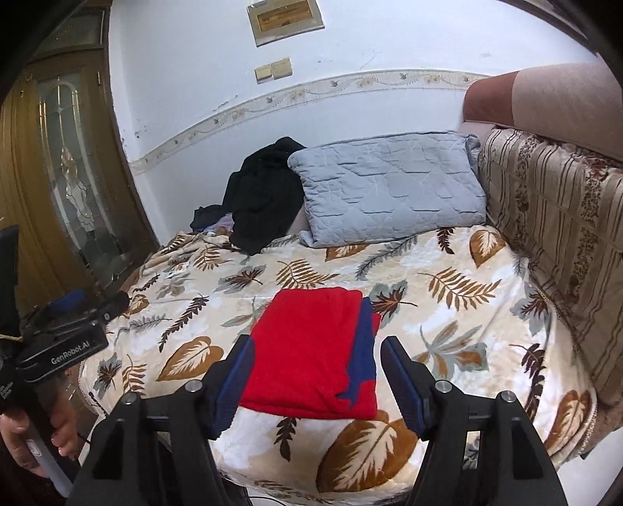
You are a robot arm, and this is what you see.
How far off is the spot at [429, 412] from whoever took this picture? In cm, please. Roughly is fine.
That's 7 centimetres.

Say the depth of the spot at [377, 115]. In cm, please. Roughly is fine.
Maybe 84 centimetres.

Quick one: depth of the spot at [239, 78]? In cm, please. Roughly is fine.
81 centimetres from the camera.

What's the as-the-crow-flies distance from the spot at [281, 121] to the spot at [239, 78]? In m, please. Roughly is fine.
Roughly 0.33 metres in a straight line.

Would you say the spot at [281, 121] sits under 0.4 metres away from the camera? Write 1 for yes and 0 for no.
0

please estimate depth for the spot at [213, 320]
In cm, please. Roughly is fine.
Roughly 53 centimetres from the viewpoint.

